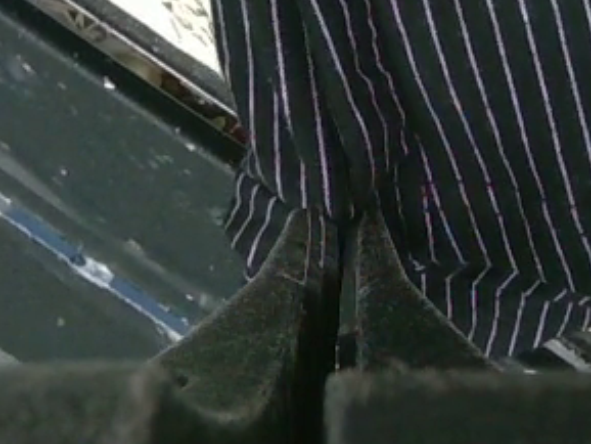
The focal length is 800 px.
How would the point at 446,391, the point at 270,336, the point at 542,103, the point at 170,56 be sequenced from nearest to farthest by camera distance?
the point at 446,391
the point at 270,336
the point at 542,103
the point at 170,56

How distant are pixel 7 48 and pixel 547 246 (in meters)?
0.14

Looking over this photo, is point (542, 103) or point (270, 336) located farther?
point (542, 103)

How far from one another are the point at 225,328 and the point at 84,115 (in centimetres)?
13.2

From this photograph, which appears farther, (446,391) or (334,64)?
(334,64)

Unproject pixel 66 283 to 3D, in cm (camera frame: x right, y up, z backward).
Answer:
(-6.7, -1.7, -24.7)

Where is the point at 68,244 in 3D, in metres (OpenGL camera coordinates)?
(-0.064, -0.006, -0.238)

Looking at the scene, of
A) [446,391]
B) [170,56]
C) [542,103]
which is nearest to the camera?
[446,391]

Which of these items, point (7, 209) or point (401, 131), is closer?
point (401, 131)

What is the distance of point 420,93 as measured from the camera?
128mm

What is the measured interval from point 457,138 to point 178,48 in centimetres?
8.1

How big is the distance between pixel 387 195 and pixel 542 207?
27mm

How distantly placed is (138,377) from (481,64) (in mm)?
93

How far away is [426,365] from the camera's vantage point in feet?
0.26

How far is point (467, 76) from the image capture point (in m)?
0.12

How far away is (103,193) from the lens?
22.2 centimetres

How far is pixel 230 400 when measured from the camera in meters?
0.07

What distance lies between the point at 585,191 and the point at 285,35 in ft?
0.18

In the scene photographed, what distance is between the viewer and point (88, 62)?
0.655 feet

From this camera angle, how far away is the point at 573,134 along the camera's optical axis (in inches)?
4.83

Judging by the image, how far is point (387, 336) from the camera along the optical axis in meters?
0.09

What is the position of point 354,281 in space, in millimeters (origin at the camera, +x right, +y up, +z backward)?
(8, -7, -105)

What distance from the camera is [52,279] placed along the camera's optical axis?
24.9 centimetres
